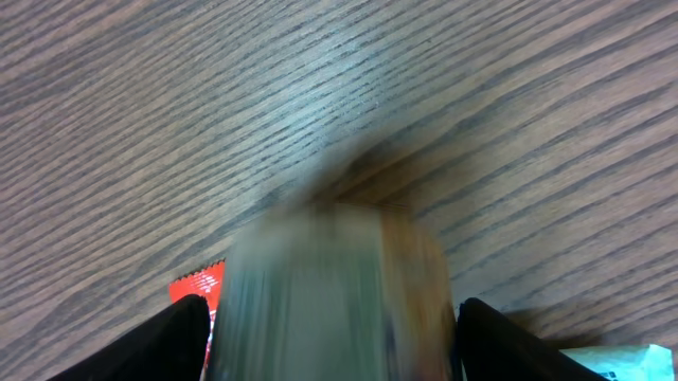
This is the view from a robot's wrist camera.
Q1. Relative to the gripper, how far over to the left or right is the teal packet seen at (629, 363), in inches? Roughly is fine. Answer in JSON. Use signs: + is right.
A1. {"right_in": 4}

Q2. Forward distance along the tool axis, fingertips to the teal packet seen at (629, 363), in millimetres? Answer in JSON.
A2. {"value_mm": 16}

